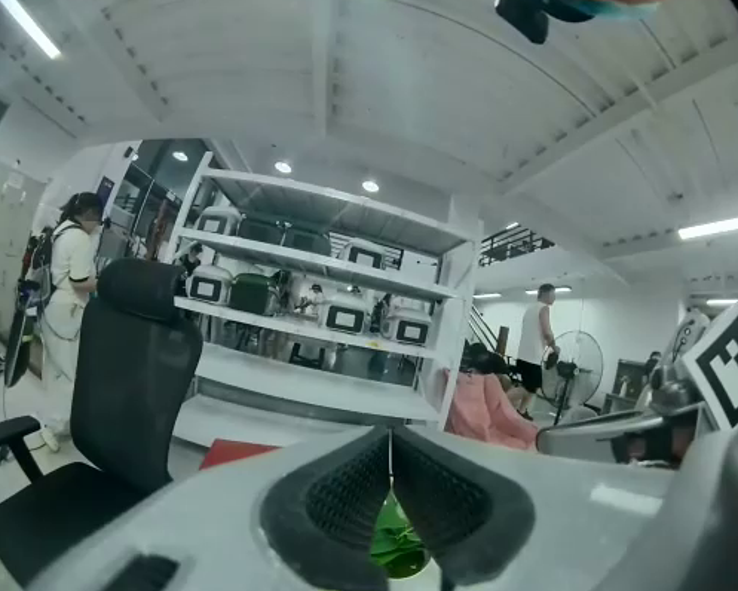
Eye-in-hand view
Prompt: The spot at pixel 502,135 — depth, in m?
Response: The spot at pixel 502,135 sits about 1.590 meters away.

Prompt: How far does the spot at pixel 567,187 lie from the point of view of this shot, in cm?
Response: 178.3 centimeters, roughly.

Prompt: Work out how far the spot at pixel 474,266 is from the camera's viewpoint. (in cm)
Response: About 147.0 centimeters.

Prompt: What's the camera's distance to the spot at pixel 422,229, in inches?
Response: It's 61.0 inches away.

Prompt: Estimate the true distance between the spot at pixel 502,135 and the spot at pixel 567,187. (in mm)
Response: It comes to 992 millimeters.

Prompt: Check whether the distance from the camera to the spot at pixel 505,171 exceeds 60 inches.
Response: yes

